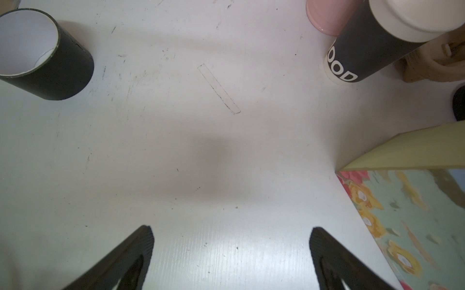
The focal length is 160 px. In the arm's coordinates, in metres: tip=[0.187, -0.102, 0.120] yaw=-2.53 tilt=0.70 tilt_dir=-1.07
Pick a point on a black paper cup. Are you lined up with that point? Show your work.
Black paper cup: pixel (46, 62)
Going straight down, the gripper lands at: (222, 209)
Offset right in the image ≈ -0.198 m
Offset up in the image ≈ 0.152 m
Image right, in the arm's axes = (cos(yaw), sin(yaw)) = (cos(-2.53), sin(-2.53)) = (-0.819, -0.574)
Image up, in the arm's axes = (-sin(yaw), cos(yaw)) = (0.574, -0.819)
Move = offset right * image right + offset up * image up = -0.198 * (-0.819, -0.574) + 0.152 * (0.574, -0.819) = (0.249, -0.011) m
New position = tip + move = (0.187, -0.102) + (0.249, -0.011) = (0.436, -0.113) m
Distance to move = sqrt(0.249^2 + (-0.011)^2) = 0.249 m
Lined up (within 0.02 m)? 0.249 >= 0.02, so no
